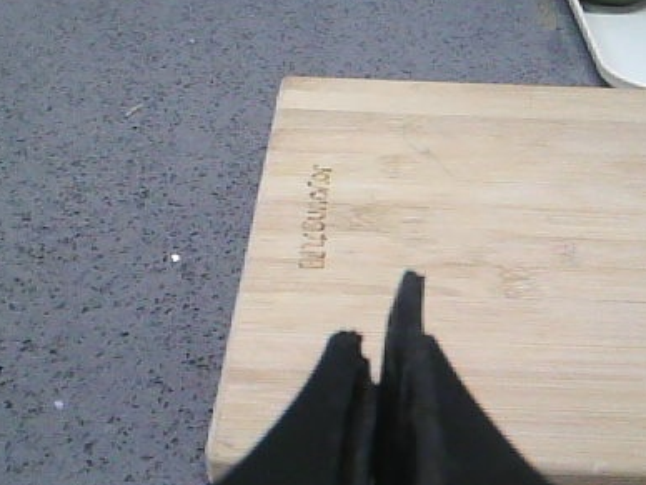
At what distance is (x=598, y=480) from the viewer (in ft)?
0.82

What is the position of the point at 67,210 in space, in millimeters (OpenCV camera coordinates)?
(-112, -14, 372)

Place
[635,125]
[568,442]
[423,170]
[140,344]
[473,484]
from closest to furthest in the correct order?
[473,484], [568,442], [140,344], [423,170], [635,125]

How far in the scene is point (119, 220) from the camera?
14.45 inches

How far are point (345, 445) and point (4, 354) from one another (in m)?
0.25

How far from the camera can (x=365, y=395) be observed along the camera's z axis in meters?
0.11

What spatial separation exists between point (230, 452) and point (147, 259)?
0.12 metres

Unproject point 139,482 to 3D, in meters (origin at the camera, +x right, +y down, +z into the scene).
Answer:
(-0.057, 0.075, 0.266)

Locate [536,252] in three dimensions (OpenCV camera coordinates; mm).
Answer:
(86, 4, 324)

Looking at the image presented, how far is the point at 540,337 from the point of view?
289mm

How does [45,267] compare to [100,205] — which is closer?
[45,267]

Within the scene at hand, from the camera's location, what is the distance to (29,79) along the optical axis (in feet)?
1.52

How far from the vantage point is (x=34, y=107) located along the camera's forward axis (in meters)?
0.44

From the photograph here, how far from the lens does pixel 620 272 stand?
12.42 inches

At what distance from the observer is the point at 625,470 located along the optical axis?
0.25m

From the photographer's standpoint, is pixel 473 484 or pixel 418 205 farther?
pixel 418 205

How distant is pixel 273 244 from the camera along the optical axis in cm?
32.8

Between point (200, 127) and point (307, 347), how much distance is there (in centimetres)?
17.8

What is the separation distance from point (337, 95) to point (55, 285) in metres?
0.17

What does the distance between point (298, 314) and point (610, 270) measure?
0.12m

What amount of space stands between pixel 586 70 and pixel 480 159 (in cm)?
14.6

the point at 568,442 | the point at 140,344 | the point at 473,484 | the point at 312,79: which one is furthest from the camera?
the point at 312,79
